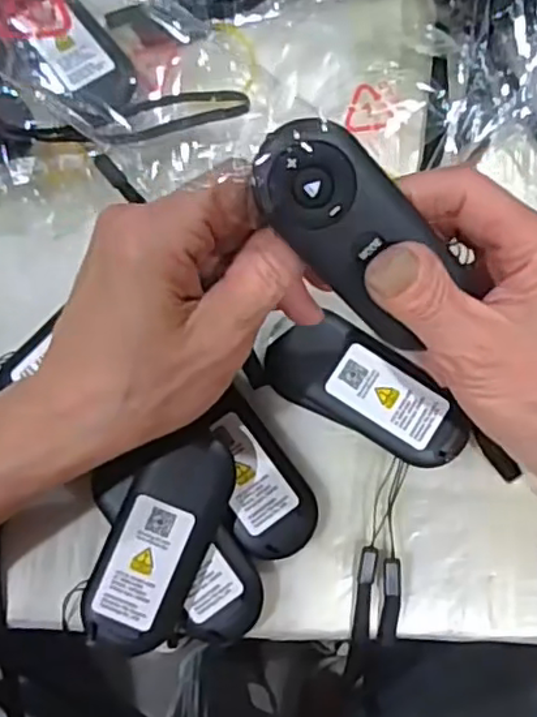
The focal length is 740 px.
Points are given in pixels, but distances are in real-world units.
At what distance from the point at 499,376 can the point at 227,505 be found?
128 mm

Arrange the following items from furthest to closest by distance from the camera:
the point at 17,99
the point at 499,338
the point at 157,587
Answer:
the point at 17,99, the point at 157,587, the point at 499,338

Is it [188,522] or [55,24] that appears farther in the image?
[55,24]

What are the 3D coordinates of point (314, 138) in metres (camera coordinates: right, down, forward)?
(0.015, -0.068, 0.237)

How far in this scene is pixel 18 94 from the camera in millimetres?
350

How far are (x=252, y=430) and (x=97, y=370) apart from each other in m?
0.093

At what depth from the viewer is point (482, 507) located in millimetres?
324

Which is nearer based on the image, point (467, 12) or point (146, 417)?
point (146, 417)

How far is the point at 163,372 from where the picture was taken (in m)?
0.244

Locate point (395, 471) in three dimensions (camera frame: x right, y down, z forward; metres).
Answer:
(0.058, 0.052, 0.328)

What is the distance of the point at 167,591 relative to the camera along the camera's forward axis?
297 millimetres

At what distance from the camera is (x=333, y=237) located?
0.249 metres

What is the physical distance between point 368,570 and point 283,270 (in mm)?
140

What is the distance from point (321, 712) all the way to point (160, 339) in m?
0.568

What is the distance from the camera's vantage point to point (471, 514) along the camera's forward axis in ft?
1.063

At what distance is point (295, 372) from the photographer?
0.322m

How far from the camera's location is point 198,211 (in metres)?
0.241

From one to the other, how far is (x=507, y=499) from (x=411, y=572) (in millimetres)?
55

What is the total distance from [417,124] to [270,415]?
0.164 m

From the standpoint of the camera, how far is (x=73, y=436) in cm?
25.0

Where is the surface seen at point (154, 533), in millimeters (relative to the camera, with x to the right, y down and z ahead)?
(-46, 72, 299)

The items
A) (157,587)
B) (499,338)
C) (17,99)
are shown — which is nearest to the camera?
(499,338)

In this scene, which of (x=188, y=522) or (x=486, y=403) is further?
(x=188, y=522)
